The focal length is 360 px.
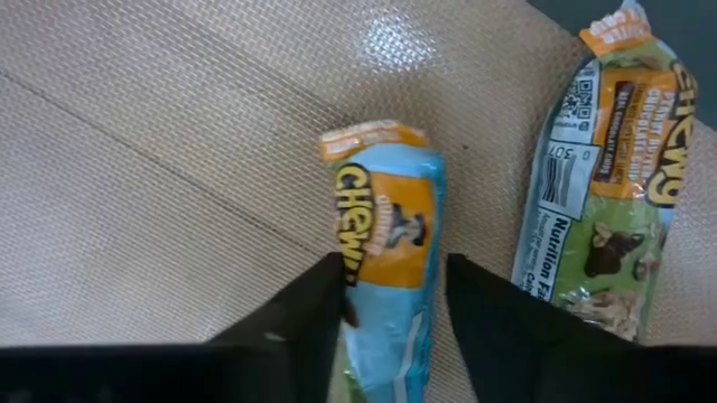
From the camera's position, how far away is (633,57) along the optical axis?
3.28 inches

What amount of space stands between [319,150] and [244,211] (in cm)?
3.3

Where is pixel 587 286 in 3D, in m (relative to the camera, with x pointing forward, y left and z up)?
(0.096, -0.060, -0.022)

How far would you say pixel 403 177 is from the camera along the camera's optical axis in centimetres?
9.0

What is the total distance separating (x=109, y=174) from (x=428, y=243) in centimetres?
10.7

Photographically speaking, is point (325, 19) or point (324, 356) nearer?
point (324, 356)

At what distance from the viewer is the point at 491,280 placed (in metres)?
0.084

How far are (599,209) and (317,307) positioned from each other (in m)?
0.074

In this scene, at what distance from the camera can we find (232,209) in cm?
12.1

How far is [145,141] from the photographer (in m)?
0.117

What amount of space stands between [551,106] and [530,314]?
2.71 inches

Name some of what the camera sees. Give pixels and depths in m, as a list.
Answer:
- bright blue granola bar (387, 242): 0.092 m
- green-and-brown bar (610, 178): 0.088 m

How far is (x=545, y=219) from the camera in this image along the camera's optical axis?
0.329 ft

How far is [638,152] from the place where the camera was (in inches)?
3.35

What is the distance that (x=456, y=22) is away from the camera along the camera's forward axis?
0.339 ft

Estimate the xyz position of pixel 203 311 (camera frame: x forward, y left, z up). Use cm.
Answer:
(13.2, 5.8, -3.9)

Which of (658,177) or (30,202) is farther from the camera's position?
(30,202)
